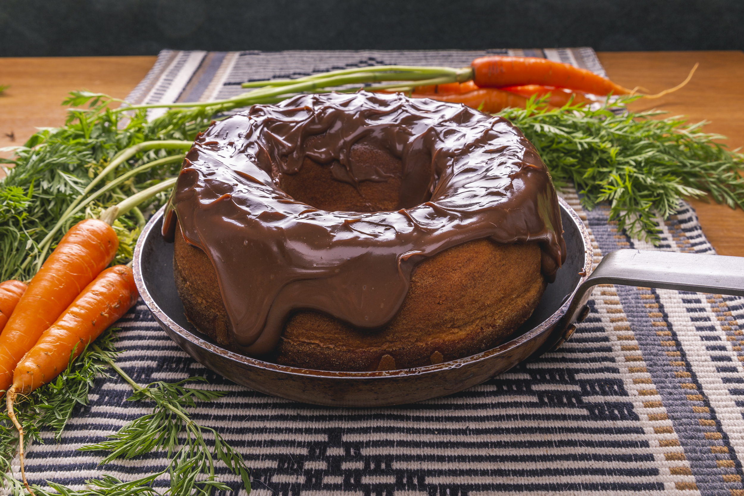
Q1. Let me know the length of the bundt cake.
A1. 8.8 inches

Q2. What's the depth of the pan rim in this frame?
A2. 14.5 inches

Q3. The bundt cake — depth?
A3. 15.2 inches

